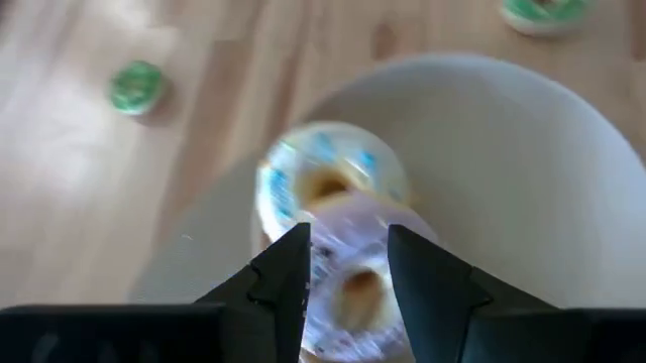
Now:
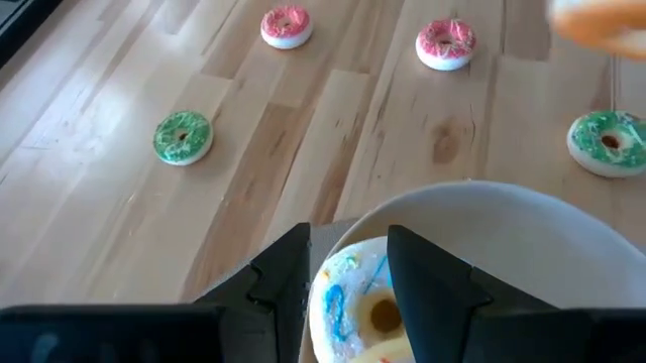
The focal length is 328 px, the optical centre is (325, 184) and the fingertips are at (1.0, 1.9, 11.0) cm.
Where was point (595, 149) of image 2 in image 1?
[529, 10]
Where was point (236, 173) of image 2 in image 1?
[191, 111]
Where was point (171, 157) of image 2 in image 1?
[129, 107]
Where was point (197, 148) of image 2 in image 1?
[152, 93]
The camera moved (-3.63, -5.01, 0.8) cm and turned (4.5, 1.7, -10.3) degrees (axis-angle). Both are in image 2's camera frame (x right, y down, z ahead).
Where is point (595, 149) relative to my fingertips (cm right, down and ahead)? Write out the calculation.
Match in image 1: (529, 10)
Lens distortion: small
Corrected for the turn = (529, 10) rotated by (-4.5, -1.7, 10.3) degrees = (533, 80)
Disparity in y = 80 - 149 = -69 px
Pixels from centre = 80 - 184 = -104 px
Depth = (focal length * move down - pixels from centre * move ahead) / disparity = (328 * (-5.01) - (-104) * 0.8) / (-69) = (-1643.28 - (-83.2)) / (-69) = -1560.08 / (-69) = 22.6 cm
Right of the camera: about 18.9 cm
Down from the camera: about -2.5 cm
Offset = (right, down, depth) - fingertips = (18.9, -2.5, 22.6) - (1.0, 1.9, 11.0) = (17.9, -4.4, 11.6) cm
Between the fingers? no
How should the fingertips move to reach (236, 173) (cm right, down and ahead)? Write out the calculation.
Match in image 1: (191, 111)
Lens distortion: small
Corrected for the turn = (191, 111) rotated by (-4.5, -1.7, 10.3) degrees = (195, 113)
Disparity in y = 113 - 173 = -60 px
Pixels from centre = 113 - 184 = -71 px
Depth = (focal length * move down - pixels from centre * move ahead) / disparity = (328 * (-5.01) - (-71) * 0.8) / (-60) = (-1643.28 - (-56.8)) / (-60) = -1586.48 / (-60) = 26.4 cm
Right of the camera = (x - centre x) * depth / focal length = (236 - 325) * 26.4 / 328 = -7.2 cm
Down from the camera = (y - centre y) * depth / focal length = (173 - 184) * 26.4 / 328 = -0.9 cm
Offset = (right, down, depth) - fingertips = (-7.2, -0.9, 26.4) - (1.0, 1.9, 11.0) = (-8.2, -2.8, 15.4) cm
Between the fingers? no
